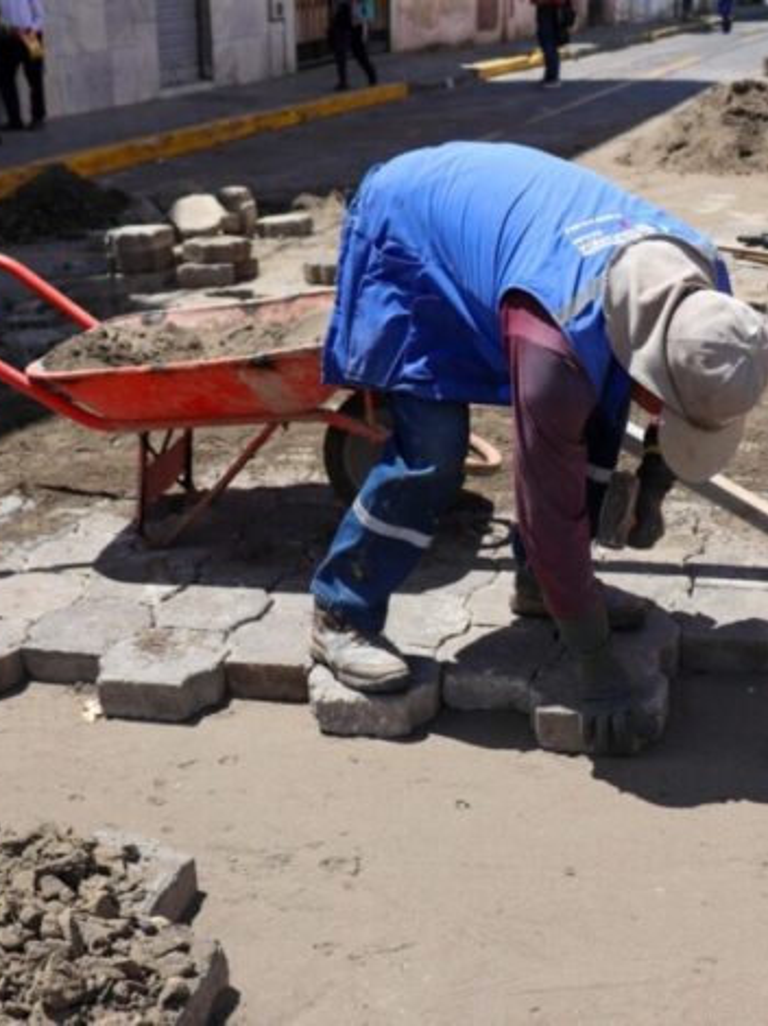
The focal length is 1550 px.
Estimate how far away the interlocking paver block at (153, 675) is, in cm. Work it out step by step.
Edge pixels: (95, 678), (226, 678)
Real span ≈ 34.0 cm
Span in the image = 226 - 95 = 131 px
Distance from the camera = focal length · real span / span in the image = 1550 · 34.0 / 131 = 402.3 cm
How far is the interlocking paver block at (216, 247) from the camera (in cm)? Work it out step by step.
Edge pixels: (181, 249), (252, 249)
Real span ≈ 40.2 cm
Span in the image = 252 - 181 = 71 px
Distance from the camera = focal length · real span / span in the image = 1550 · 40.2 / 71 = 877.6 cm
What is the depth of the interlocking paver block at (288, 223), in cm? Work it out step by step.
Edge pixels: (255, 226), (313, 223)
Real span ≈ 37.8 cm
Span in the image = √((313 - 255)² + (226 - 223)²) = 58 px
Distance from the camera = focal length · real span / span in the image = 1550 · 37.8 / 58 = 1010.2 cm
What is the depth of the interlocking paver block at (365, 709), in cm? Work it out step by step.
Edge pixels: (310, 707), (440, 693)
Real span ≈ 33.3 cm
Span in the image = √((440 - 310)² + (707 - 693)²) = 131 px
Distance from the camera = focal length · real span / span in the image = 1550 · 33.3 / 131 = 394.0 cm
